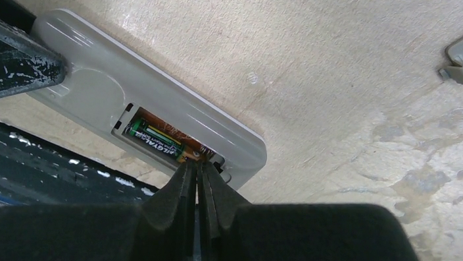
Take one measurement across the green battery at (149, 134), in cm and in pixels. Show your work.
Real size ≈ 3.0 cm
Edge pixels: (130, 123), (181, 154)
Size in the image = √((181 − 130)² + (154 − 123)²) = 60 px
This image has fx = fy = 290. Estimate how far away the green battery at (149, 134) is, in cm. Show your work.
Distance = focal length × real size / size in the image = 290 × 3.0 / 60 = 14.5 cm
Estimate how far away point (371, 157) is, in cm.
16.2
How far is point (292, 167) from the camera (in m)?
0.17
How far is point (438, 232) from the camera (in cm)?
18.6
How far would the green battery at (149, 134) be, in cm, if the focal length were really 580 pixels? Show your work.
Distance = focal length × real size / size in the image = 580 × 3.0 / 60 = 29.0 cm
